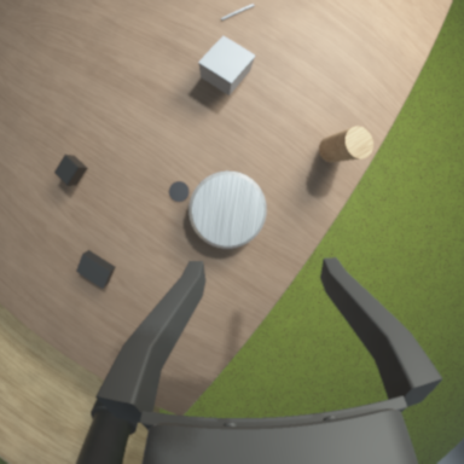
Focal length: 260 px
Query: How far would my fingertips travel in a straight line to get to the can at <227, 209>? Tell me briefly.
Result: The gap is 12.4cm.
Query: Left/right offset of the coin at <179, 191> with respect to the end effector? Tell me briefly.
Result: Approximately 9.0cm left.
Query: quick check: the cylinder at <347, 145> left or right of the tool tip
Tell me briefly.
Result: It's right for the cylinder at <347, 145>.
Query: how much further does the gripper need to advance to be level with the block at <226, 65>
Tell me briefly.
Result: Roughly 15.9cm ahead of the tips.
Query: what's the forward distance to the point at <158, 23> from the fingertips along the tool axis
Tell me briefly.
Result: 22.0cm ahead.
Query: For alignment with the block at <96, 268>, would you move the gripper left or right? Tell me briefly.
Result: The block at <96, 268>? left.
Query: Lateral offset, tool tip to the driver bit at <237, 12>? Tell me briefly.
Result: That's 2.2cm left.
